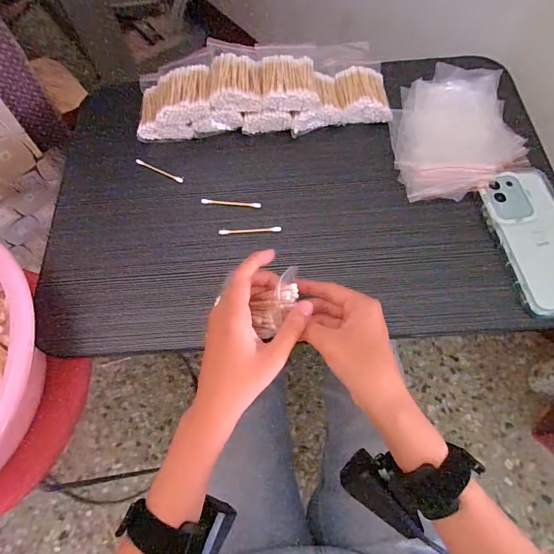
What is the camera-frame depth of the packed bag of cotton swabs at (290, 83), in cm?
44.9
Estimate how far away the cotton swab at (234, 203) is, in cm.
42.9
